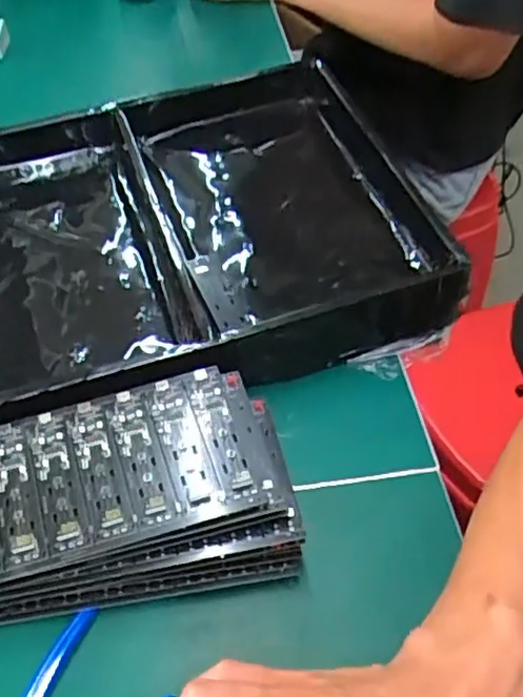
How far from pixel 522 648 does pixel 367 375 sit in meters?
0.242

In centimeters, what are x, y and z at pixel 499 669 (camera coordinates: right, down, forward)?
(10.1, 13.6, 27.6)

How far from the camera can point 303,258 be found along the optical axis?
0.521 meters

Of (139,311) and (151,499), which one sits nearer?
(151,499)

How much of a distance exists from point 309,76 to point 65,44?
487 mm

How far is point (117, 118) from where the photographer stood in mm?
576

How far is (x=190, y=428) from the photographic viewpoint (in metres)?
0.388

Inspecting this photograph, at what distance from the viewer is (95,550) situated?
1.135 feet

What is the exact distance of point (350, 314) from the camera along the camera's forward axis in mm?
461

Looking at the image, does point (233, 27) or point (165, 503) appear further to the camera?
point (233, 27)

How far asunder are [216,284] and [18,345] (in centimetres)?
15.3

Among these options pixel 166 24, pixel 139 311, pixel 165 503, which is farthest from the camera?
pixel 166 24

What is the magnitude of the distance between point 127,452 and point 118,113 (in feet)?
1.060

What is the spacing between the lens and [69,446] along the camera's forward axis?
38.2 cm

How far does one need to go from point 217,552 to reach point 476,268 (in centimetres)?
85.0

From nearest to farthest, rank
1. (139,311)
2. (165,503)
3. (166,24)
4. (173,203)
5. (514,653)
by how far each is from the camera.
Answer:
(514,653) → (165,503) → (139,311) → (173,203) → (166,24)

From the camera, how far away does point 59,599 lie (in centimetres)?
35.9

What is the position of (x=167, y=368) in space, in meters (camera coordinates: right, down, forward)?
(-0.060, 0.013, 0.418)

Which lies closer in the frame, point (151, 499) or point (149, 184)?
point (151, 499)

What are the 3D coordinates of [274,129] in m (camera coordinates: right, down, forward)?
(0.009, -0.199, 0.652)

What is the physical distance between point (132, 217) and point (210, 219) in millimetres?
63

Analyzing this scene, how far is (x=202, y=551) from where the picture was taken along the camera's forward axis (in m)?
0.365

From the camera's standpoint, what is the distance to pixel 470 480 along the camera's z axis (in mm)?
771
